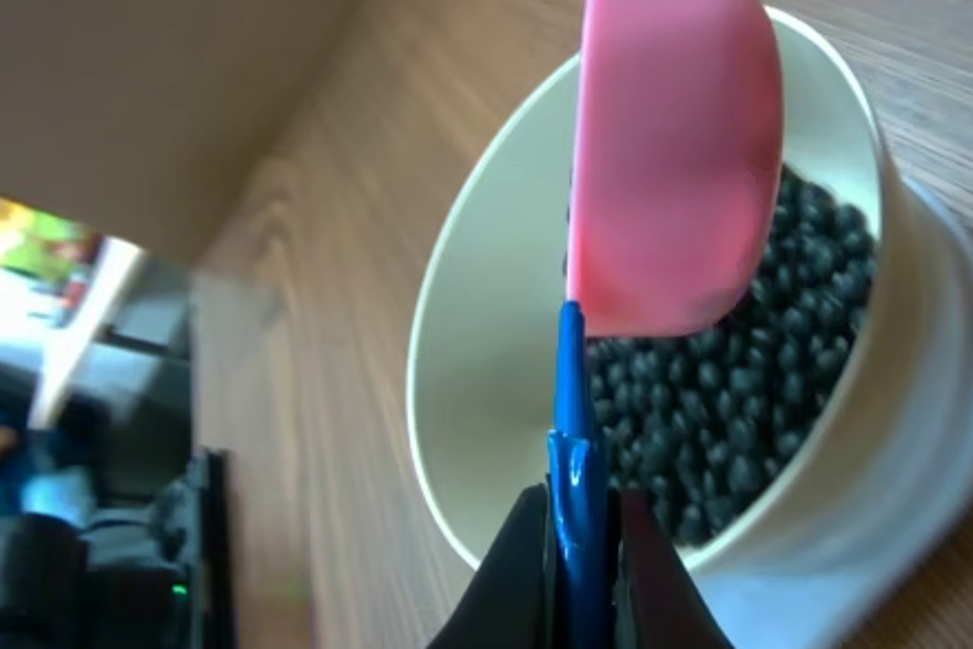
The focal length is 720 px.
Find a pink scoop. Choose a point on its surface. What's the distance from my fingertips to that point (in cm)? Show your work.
Where the fingertips would meet: pixel (585, 523), depth ≈ 9.5 cm
Pink scoop: pixel (679, 65), depth ≈ 12.6 cm
Ahead = object depth - fingertip depth = 12.6 - 9.5 = 3.1 cm
Right of the fingertips ≈ 1.6 cm
Down from the fingertips ≈ -6.9 cm
Distance = √(ahead² + right² + down²) = √(3.1² + 1.6² + (-6.9)²) = 7.7 cm
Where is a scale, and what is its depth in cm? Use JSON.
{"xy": [900, 508], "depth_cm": 19.0}
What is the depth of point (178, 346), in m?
2.214
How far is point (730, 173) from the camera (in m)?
0.127
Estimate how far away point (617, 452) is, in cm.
23.2
